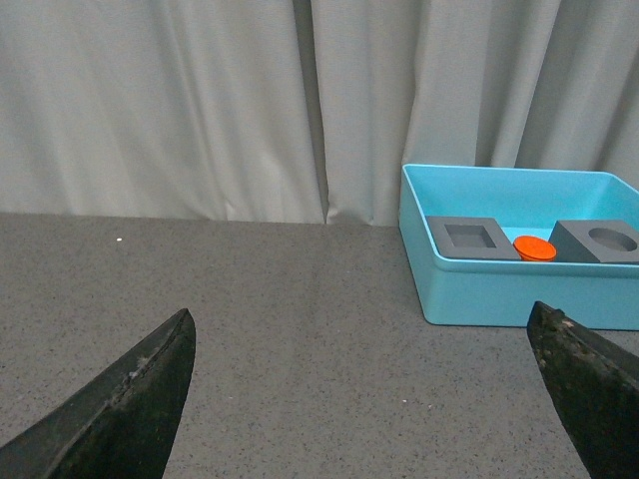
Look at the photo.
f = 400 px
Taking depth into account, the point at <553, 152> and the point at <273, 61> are 43.2cm apart.
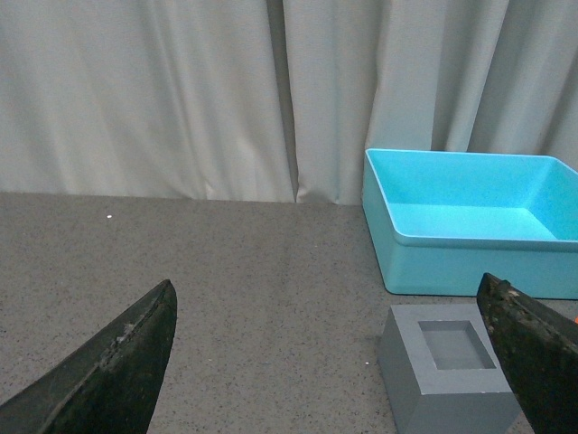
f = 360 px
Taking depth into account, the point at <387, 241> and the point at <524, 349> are 37.5cm apart.
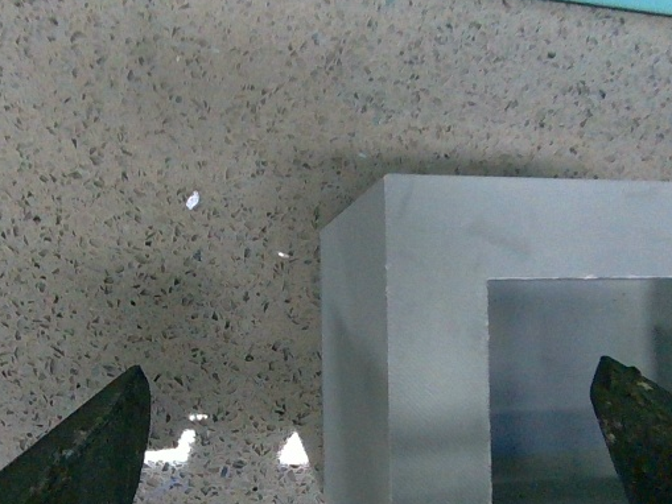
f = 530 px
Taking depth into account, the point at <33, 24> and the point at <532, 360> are 17.5cm apart.
